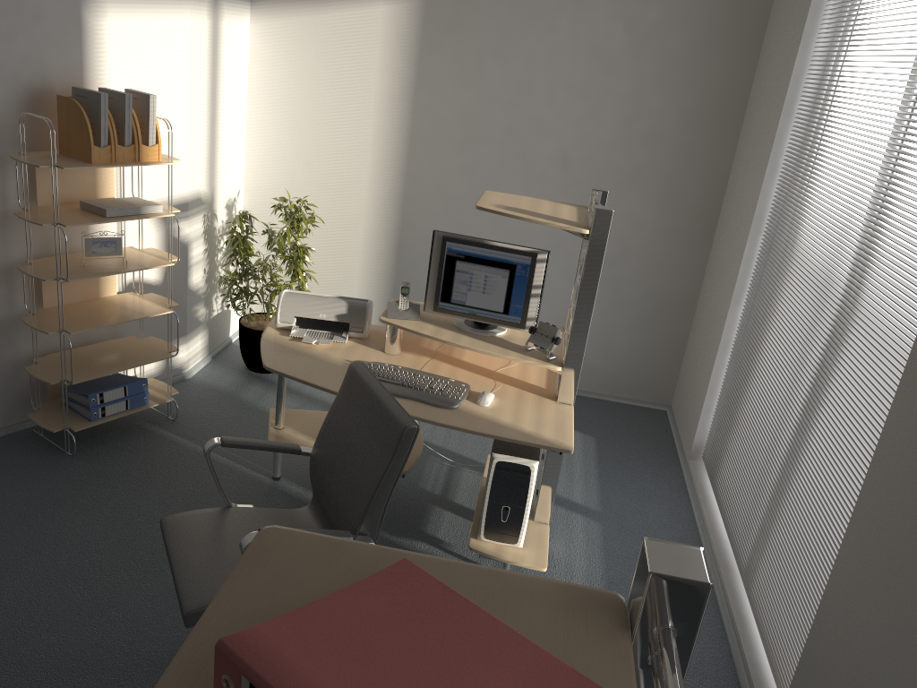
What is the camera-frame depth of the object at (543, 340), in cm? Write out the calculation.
Opposite edges: (543, 321), (530, 350)
True span parallel to the image plane ≈ 13.7 cm
Span in the image = sqrt((543 - 530)^2 + (350 - 321)^2) = 32 px
Focal length ≈ 790 px
Distance from the camera = focal length * true span / span in the image = 790 * 13.7 / 32 = 338.2 cm
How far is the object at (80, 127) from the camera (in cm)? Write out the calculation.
Opposite edges: (72, 97), (72, 158)
True span parallel to the image plane ≈ 27.0 cm
Span in the image = 158 - 97 = 61 px
Distance from the camera = focal length * true span / span in the image = 790 * 27.0 / 61 = 349.7 cm
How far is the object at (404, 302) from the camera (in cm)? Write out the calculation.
Opposite edges: (403, 282), (403, 319)
True span parallel to the image plane ≈ 17.2 cm
Span in the image = 319 - 282 = 37 px
Distance from the camera = focal length * true span / span in the image = 790 * 17.2 / 37 = 367.2 cm
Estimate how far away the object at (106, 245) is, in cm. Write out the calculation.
Opposite edges: (82, 247), (124, 247)
True span parallel to the image plane ≈ 20.2 cm
Span in the image = 124 - 82 = 42 px
Distance from the camera = focal length * true span / span in the image = 790 * 20.2 / 42 = 380.0 cm
